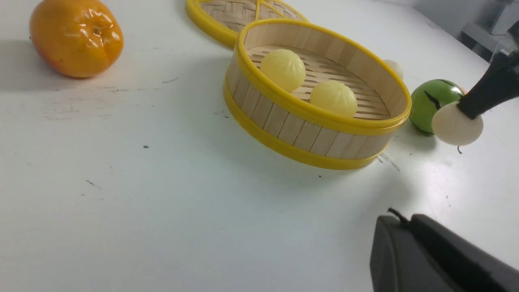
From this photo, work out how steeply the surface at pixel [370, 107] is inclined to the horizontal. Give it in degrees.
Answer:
5
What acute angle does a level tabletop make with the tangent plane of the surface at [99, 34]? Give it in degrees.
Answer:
50
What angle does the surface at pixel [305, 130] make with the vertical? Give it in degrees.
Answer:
4
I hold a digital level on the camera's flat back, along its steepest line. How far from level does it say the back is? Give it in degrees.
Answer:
53
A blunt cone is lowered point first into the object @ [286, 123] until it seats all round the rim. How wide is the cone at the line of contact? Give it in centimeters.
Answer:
21
